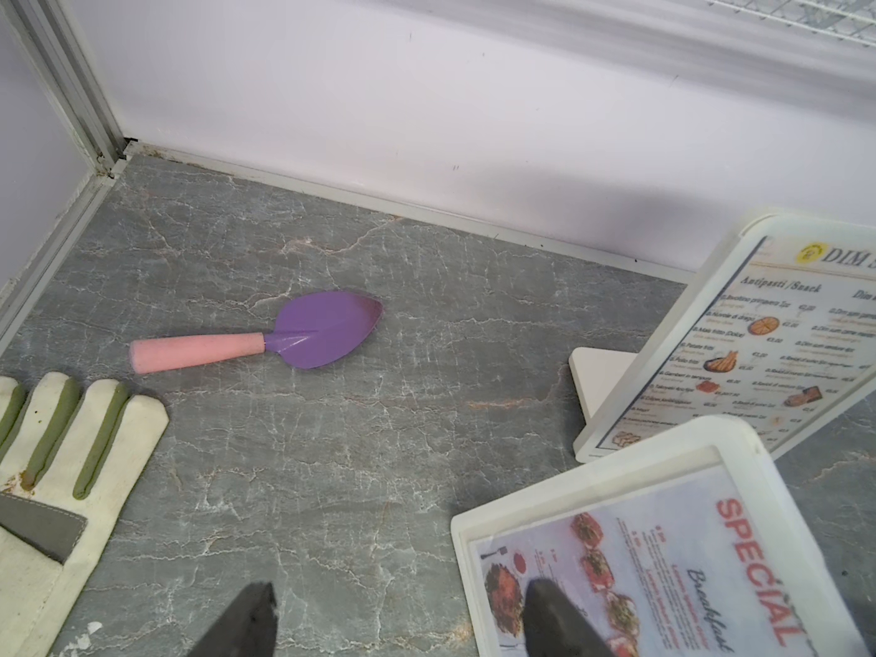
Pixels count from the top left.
[request] Looking at the gripper, is the DIM SUM page at [823, 336] off to its left or its right?
[reply] right
[request] If I'm looking through this camera, how far away is the SPECIAL MENU insert at [629, 583]? Use mm. Leave out the unit.
[reply] 188
[request] Lateral offset, tool tip to the SPECIAL MENU insert at [629, 583]? Use mm.
[reply] 107 to the right
